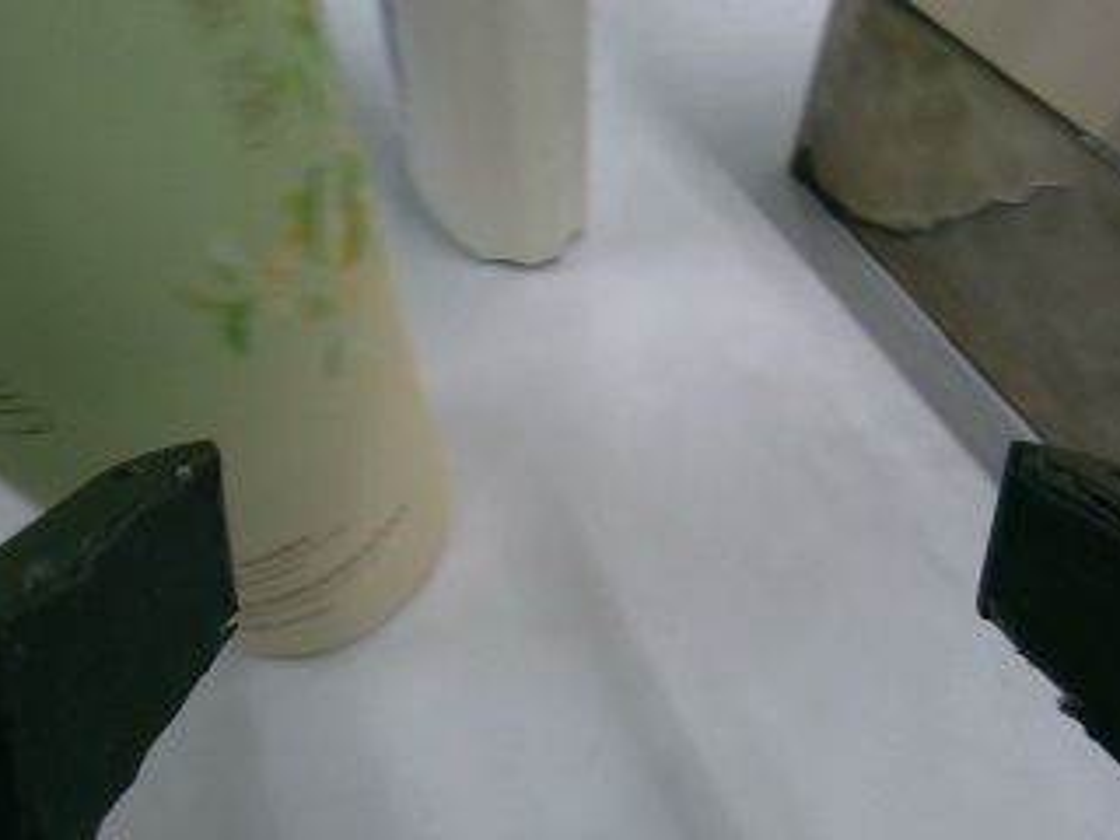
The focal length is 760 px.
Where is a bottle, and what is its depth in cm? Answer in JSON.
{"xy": [491, 54], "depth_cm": 19.6}
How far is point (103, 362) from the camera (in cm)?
9.5
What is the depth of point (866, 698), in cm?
18.0
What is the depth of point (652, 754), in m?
0.18
